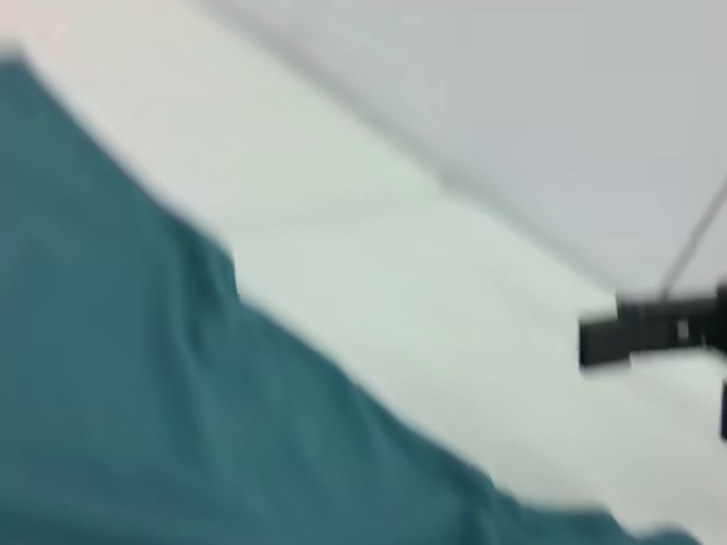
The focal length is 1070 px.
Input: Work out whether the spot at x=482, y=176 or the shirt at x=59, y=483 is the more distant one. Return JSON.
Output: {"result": "spot at x=482, y=176"}
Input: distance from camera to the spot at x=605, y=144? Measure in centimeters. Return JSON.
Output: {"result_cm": 82.9}
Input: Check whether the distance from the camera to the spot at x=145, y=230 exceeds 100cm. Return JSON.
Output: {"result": false}
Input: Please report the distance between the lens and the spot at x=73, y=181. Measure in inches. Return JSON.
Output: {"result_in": 23.7}
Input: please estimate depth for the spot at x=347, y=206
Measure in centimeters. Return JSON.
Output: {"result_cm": 75.5}
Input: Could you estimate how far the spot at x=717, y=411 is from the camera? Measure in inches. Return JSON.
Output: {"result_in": 28.4}
